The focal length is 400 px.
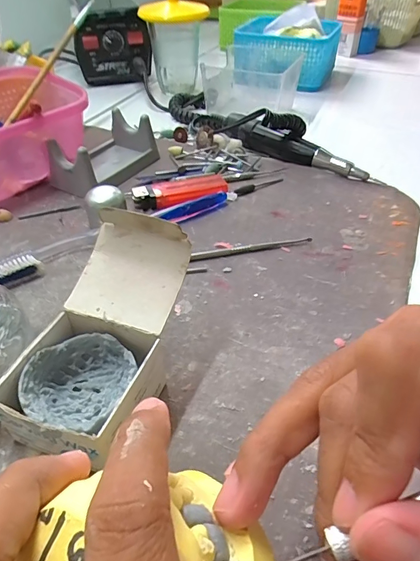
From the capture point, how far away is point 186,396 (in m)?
0.205

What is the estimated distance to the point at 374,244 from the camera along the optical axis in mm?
296

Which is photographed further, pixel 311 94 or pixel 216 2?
pixel 216 2

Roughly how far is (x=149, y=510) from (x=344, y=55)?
75.5 cm

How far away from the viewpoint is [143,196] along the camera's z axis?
0.329 metres

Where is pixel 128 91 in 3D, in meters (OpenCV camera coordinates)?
(-0.115, -0.265, 0.567)

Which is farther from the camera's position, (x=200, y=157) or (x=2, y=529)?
(x=200, y=157)

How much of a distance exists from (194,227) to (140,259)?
0.363 feet

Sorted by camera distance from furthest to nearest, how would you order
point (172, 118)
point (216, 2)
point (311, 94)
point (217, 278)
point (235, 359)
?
point (216, 2) → point (311, 94) → point (172, 118) → point (217, 278) → point (235, 359)

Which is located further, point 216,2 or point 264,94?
point 216,2

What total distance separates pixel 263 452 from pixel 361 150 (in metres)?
0.766

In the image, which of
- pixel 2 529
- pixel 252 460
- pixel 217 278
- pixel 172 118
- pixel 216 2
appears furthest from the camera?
pixel 216 2

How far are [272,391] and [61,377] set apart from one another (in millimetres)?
106

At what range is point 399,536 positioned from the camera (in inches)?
3.48

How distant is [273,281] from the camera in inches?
10.50

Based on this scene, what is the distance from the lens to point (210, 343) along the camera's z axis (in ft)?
0.754

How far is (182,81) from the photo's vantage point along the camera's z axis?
1.830ft

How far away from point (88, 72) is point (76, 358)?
1.633 ft

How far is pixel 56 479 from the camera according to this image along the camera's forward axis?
0.112m

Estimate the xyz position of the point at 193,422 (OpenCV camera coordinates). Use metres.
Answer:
(-0.008, 0.068, 0.195)

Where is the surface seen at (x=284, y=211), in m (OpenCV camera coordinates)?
(0.061, -0.056, 0.331)

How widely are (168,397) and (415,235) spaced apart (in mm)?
226

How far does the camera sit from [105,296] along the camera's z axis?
20.3cm
